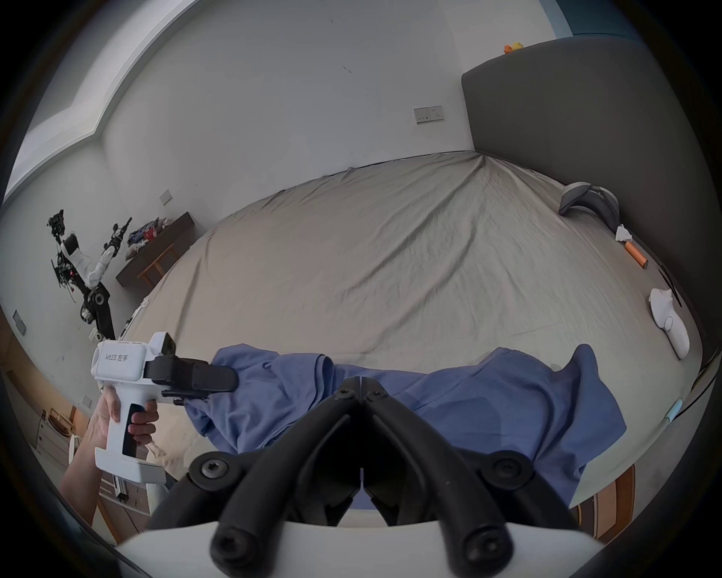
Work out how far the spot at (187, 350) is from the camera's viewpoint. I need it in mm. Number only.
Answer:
354
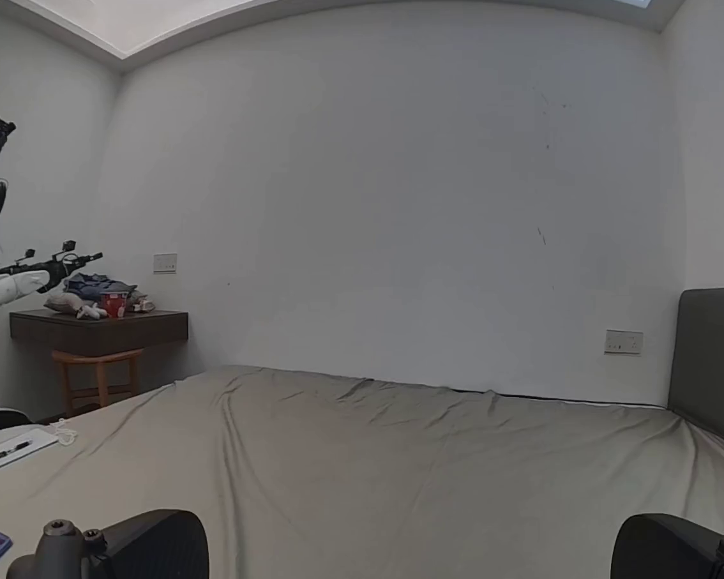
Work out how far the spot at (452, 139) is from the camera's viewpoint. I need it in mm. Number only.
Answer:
1405
